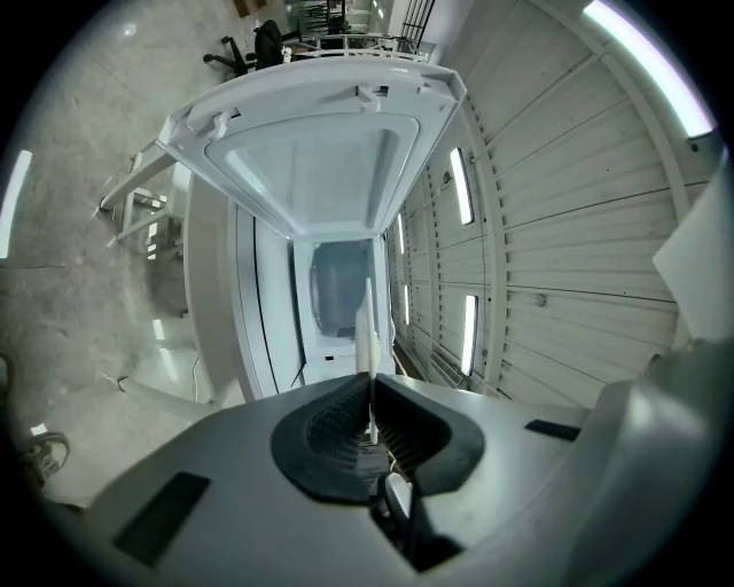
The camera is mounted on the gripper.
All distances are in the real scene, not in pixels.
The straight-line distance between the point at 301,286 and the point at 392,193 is 303 mm.
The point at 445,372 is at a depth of 3005 mm.
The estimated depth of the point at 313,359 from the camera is 422 mm.
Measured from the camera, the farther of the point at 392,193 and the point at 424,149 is the point at 392,193.
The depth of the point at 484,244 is 2168 mm.
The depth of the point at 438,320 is 3709 mm.
